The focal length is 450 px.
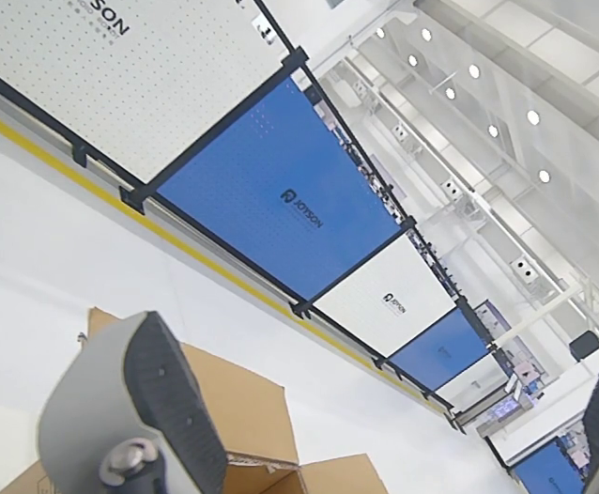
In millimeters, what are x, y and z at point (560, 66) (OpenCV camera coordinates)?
(4820, -3448, 8172)

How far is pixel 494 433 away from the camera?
263.98 inches

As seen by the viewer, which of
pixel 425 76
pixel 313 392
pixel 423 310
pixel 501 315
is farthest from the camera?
pixel 425 76

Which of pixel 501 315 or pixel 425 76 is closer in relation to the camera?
pixel 501 315

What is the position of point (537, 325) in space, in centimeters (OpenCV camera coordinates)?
(473.8, 150.3, 822.7)

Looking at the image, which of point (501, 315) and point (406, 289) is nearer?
point (406, 289)

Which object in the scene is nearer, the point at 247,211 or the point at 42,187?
the point at 42,187

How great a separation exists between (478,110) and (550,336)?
5.473 meters

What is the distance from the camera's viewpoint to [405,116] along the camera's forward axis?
414.93 inches

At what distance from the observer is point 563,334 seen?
7.934 metres

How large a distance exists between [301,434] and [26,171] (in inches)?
66.15

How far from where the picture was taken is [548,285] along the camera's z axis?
27.453 feet

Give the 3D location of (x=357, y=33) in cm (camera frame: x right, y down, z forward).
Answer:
(129.5, -467.7, 1059.1)

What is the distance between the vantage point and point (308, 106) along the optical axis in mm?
2553

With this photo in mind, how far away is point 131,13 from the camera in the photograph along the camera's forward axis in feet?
6.905

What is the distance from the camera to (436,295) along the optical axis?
13.224ft

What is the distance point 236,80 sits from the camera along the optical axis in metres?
2.378

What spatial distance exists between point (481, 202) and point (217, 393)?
9.678m

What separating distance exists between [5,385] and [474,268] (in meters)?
9.021

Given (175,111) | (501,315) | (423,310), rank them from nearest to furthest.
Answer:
(175,111), (423,310), (501,315)

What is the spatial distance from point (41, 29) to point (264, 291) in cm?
186.9

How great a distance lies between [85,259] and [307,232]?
4.883ft

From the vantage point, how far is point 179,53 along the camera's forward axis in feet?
7.364
